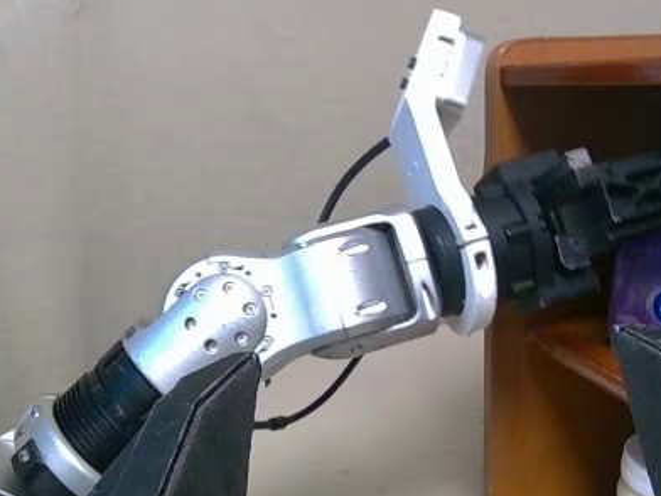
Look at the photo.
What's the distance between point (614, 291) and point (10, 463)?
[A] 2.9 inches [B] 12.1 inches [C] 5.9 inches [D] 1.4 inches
[B] 12.1 inches

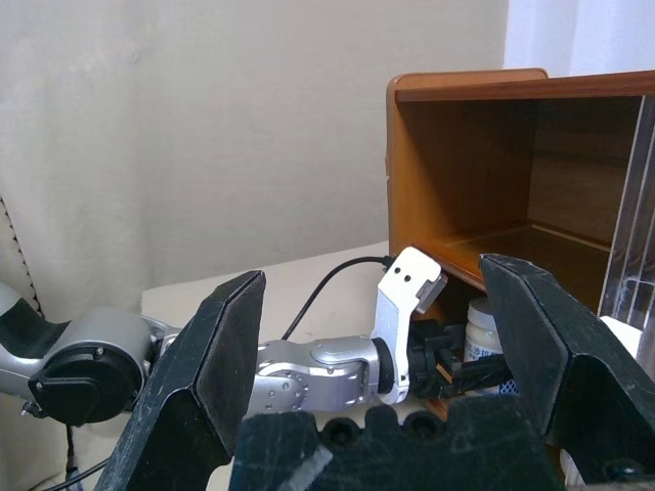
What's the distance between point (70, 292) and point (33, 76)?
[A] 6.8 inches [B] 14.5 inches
[B] 14.5 inches

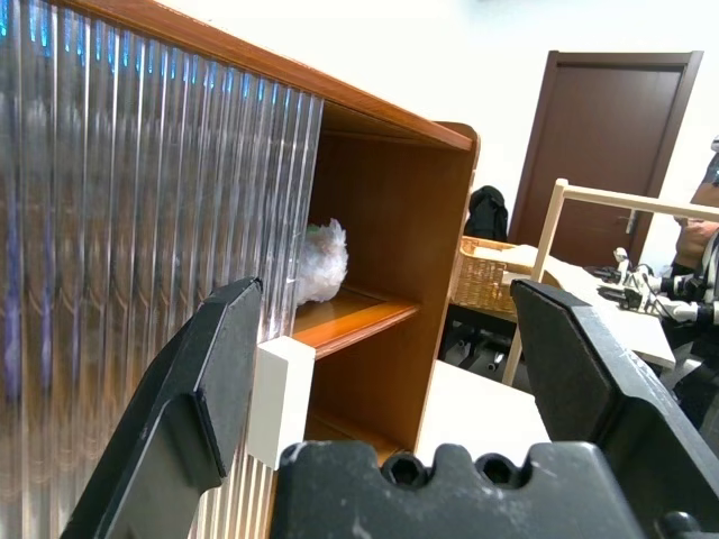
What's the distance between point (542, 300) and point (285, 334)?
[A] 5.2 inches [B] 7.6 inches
[B] 7.6 inches

